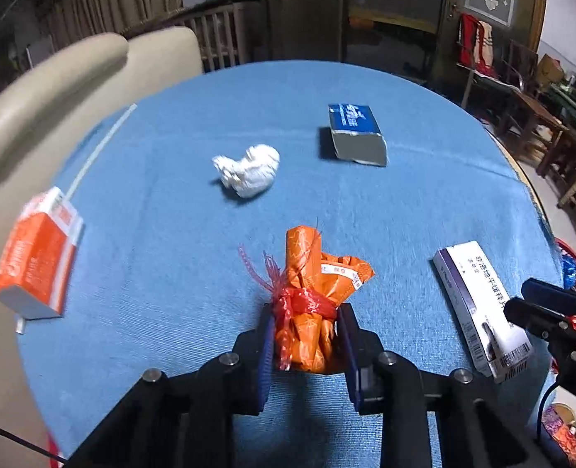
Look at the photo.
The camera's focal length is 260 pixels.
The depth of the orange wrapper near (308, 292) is 113 millimetres.
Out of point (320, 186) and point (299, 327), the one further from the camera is point (320, 186).
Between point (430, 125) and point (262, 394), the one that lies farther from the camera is point (430, 125).
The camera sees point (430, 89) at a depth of 1948 millimetres.
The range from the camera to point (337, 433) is 125 millimetres.
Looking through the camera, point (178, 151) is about 333 millimetres away.
